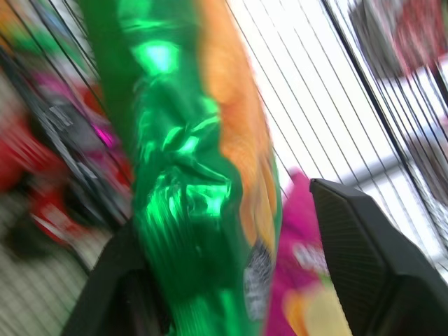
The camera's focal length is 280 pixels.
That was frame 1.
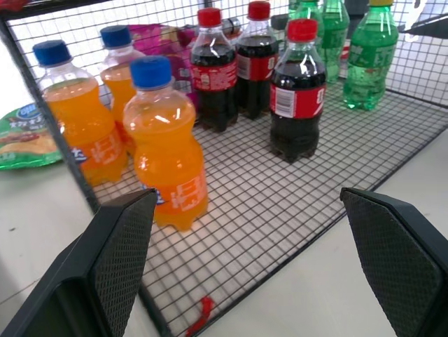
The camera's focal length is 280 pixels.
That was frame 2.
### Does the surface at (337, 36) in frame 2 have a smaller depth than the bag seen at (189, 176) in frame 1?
Nope.

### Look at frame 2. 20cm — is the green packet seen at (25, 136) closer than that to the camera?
Nope.

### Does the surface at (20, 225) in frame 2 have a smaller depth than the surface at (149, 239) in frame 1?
Nope.

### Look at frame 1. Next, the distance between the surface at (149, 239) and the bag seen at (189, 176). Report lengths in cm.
1.7cm.

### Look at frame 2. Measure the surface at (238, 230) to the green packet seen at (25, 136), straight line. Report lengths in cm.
33.4cm.

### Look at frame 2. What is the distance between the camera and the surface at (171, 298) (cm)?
22.0cm.

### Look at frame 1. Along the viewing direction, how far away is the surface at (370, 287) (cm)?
6.4cm.

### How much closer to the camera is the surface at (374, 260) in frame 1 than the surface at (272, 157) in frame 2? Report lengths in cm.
28.5cm.

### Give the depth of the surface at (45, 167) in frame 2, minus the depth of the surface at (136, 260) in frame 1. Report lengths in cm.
30.2cm.

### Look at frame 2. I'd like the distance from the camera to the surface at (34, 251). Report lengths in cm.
26.5cm.

